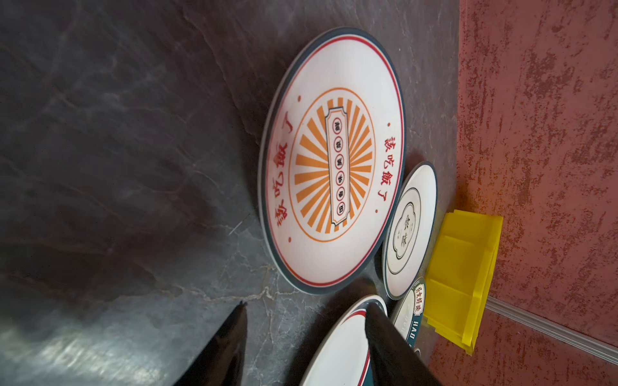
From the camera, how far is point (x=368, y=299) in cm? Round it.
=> Approximately 23 centimetres.
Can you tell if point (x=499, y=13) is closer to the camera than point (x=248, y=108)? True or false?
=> False.
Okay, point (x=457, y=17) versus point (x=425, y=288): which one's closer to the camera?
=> Point (x=457, y=17).
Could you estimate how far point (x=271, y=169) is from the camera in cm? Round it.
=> Approximately 12 centimetres.
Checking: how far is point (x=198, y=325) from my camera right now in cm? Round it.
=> Approximately 12 centimetres.
